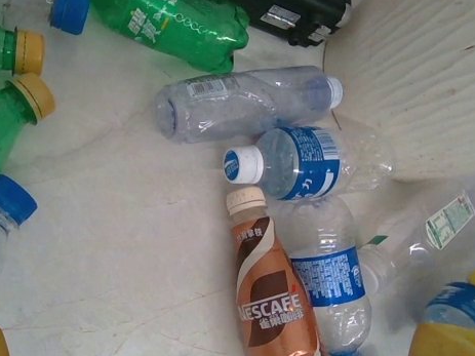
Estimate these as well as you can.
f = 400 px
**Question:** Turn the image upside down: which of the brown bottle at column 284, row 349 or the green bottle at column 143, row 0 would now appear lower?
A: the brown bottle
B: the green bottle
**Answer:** B

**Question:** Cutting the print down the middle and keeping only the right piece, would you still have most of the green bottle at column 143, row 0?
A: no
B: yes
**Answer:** A

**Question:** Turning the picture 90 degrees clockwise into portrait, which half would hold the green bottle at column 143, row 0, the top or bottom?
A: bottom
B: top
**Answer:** B

